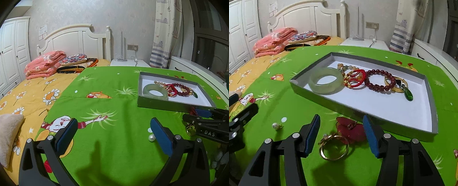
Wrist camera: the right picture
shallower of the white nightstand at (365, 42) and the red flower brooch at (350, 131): The red flower brooch.
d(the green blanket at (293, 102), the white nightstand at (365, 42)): 110.0 centimetres.
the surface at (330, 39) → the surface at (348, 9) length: 49.9 centimetres.
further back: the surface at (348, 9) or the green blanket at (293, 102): The surface at (348, 9).
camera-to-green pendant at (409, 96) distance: 17.7 centimetres.
